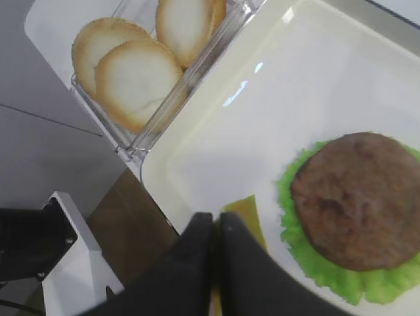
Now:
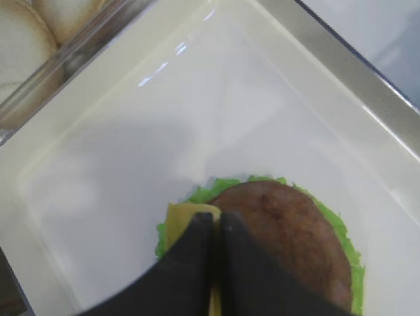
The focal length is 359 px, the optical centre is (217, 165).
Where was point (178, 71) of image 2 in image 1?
[271, 70]
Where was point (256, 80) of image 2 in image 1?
[336, 64]
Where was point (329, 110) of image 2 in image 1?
[402, 75]
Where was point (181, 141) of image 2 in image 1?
[281, 122]
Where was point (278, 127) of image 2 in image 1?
[360, 96]
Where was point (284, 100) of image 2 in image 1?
[362, 74]
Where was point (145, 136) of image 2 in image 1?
[252, 124]
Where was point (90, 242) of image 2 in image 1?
[222, 208]
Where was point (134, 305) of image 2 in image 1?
on the gripper
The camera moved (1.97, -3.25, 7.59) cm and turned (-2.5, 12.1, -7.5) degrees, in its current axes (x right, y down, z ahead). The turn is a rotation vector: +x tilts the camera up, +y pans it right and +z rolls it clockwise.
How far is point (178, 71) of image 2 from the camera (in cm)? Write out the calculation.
Same point in image 1: (271, 70)
Lens distortion: small
Without the rotation = (271, 70) rotated by (2.5, -12.1, 7.5) degrees = (208, 57)
Disparity in x = 208 - 178 = 30 px
Pixels from centre = 208 - 217 = -9 px
Depth = (focal length * move right - pixels from centre * move ahead) / disparity = (359 * 1.97 - (-9) * 7.59) / 30 = (707.23 - (-68.31)) / 30 = 775.54 / 30 = 25.9 cm
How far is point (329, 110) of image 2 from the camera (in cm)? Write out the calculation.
Same point in image 1: (402, 75)
Lens distortion: small
Without the rotation = (402, 75) rotated by (2.5, -12.1, 7.5) degrees = (326, 85)
Disparity in y = 85 - 110 = -25 px
Pixels from centre = 85 - 165 = -80 px
Depth = (focal length * move down - pixels from centre * move ahead) / disparity = (359 * (-3.25) - (-80) * 7.59) / (-25) = (-1166.75 - (-607.2)) / (-25) = -559.55 / (-25) = 22.4 cm
